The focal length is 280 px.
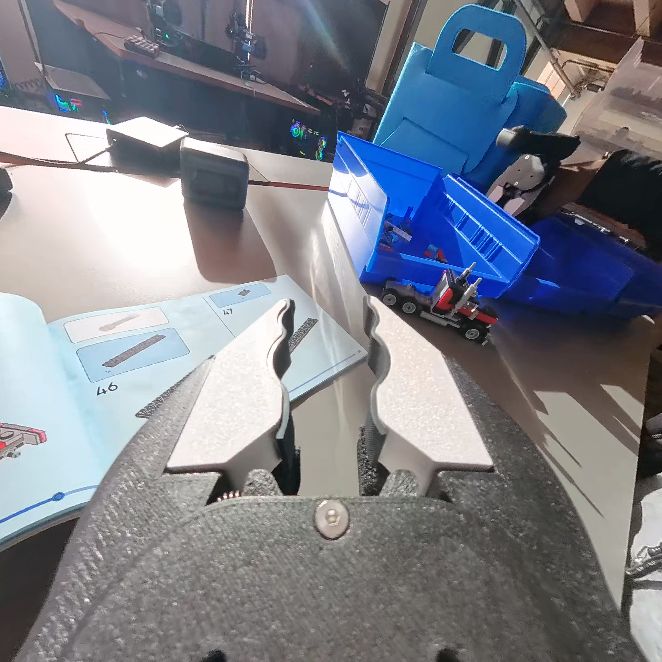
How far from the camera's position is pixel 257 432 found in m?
0.070

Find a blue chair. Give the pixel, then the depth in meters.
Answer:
(462, 103), 0.552 meters

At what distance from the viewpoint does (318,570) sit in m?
0.044

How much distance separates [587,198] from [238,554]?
644 mm

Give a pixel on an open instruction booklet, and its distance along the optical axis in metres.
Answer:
(118, 361), 0.172 metres

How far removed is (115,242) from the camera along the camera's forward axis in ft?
0.832

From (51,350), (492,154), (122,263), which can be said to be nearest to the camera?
(51,350)

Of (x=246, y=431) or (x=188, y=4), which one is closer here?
(x=246, y=431)

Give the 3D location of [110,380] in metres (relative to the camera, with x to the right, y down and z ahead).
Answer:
(-0.129, 0.029, 0.162)

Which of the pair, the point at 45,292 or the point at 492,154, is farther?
the point at 492,154

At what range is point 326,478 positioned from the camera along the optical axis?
16.8cm

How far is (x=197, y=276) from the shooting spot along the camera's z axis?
256 mm

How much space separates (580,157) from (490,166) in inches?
49.34

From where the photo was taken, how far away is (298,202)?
0.462 metres

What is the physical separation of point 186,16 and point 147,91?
142.1cm

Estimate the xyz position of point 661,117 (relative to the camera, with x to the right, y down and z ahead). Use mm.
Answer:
(1368, -884, 1148)

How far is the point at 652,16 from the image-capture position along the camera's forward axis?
4.334 metres

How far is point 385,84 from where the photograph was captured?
424.5 cm

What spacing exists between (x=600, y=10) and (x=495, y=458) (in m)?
8.843
